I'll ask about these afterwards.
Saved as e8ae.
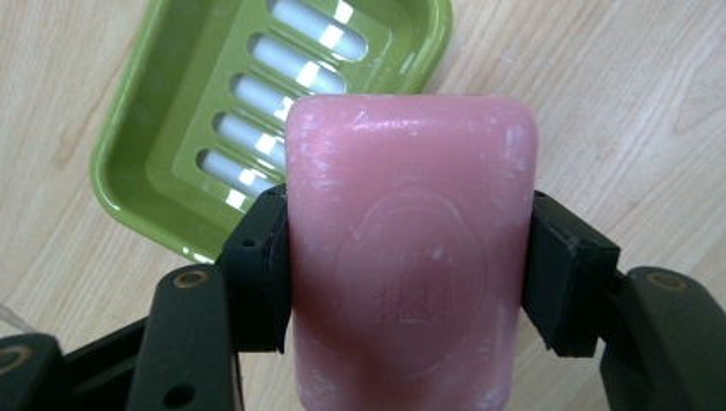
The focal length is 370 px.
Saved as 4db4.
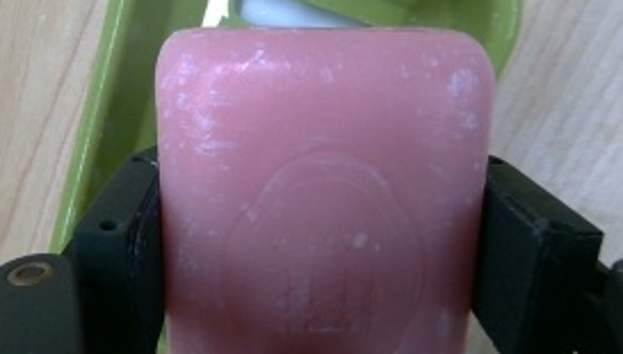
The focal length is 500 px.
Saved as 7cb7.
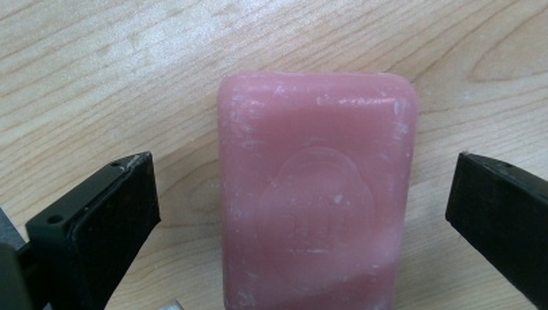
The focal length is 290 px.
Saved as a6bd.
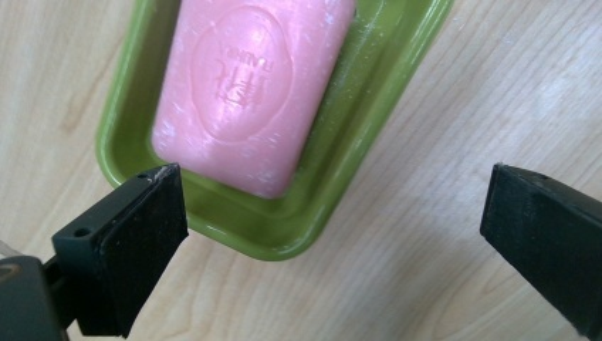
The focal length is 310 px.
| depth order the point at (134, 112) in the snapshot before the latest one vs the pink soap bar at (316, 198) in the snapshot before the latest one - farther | the point at (134, 112) in the snapshot before the latest one |
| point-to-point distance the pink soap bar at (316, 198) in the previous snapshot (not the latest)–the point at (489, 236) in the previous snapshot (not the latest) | 0.05 meters |
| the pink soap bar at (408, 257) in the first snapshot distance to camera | 0.08 meters |
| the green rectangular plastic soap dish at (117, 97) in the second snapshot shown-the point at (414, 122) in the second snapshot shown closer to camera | the point at (414, 122) in the second snapshot shown |
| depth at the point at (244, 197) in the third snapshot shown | 0.08 meters |
